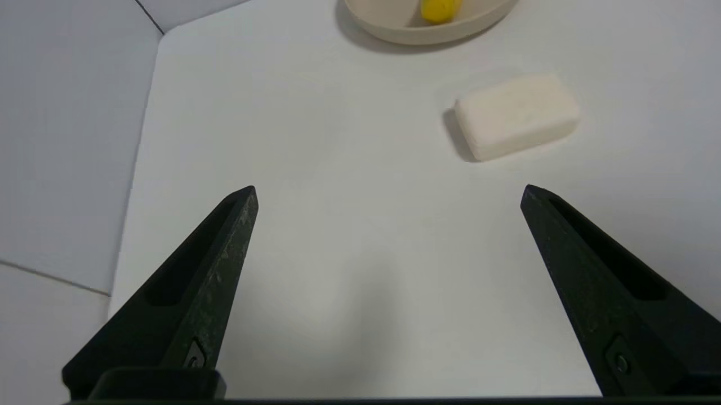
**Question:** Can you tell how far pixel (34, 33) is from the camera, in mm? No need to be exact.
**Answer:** 316 mm

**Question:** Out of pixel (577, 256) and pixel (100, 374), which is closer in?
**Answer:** pixel (100, 374)

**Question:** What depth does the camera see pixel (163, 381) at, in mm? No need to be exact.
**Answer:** 57 mm

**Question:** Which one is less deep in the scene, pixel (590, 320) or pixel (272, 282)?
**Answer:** pixel (590, 320)

